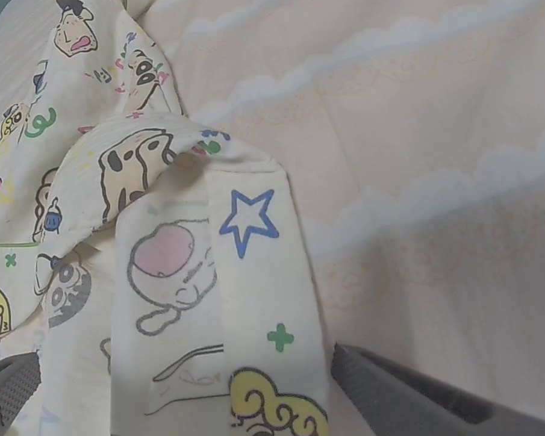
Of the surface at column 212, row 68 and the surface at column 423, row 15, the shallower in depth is the surface at column 423, row 15.
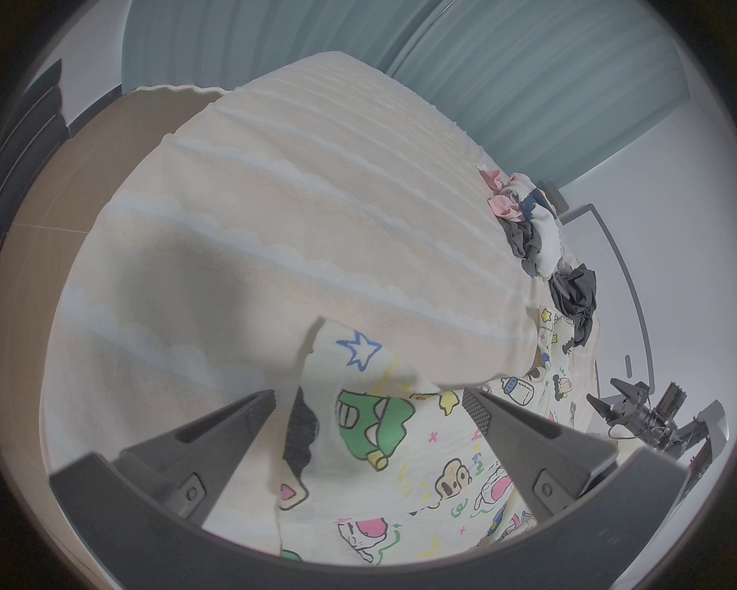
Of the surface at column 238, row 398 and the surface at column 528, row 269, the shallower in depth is the surface at column 238, row 398.
